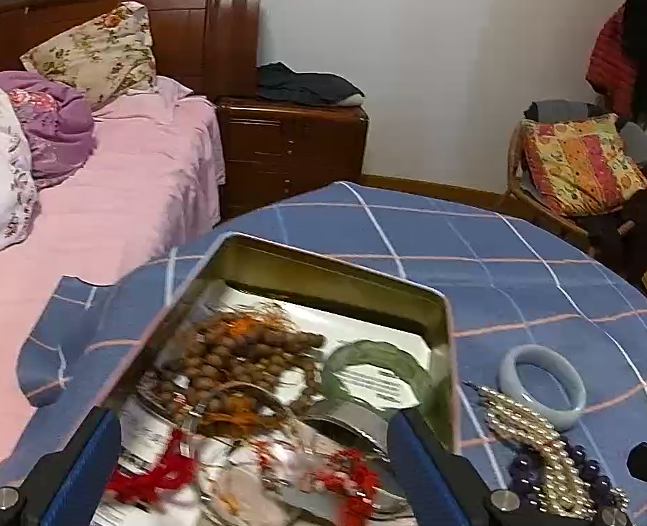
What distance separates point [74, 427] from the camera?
0.168 meters.
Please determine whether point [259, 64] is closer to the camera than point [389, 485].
No.
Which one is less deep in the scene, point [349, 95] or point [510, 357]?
Point [510, 357].
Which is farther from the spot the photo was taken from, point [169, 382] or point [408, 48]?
Point [408, 48].
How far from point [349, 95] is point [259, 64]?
0.434 meters.
